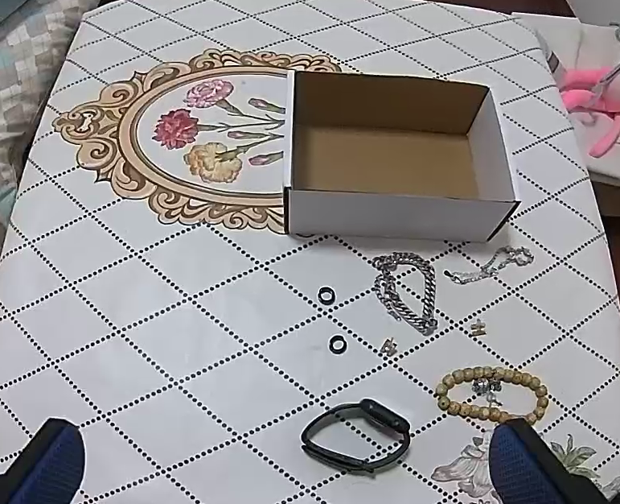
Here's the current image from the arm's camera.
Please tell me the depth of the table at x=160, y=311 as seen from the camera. Roughly 14.9 inches
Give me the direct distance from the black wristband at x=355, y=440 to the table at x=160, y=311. Roughly 7.2 inches
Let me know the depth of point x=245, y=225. Roughly 16.3 inches
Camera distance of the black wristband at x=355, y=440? Roughly 13.7 inches
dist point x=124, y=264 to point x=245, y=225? Roughly 4.3 inches
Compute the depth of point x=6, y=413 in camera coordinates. Roughly 13.2 inches
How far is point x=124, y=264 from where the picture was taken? Roughly 15.5 inches
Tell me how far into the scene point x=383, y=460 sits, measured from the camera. Roughly 13.2 inches
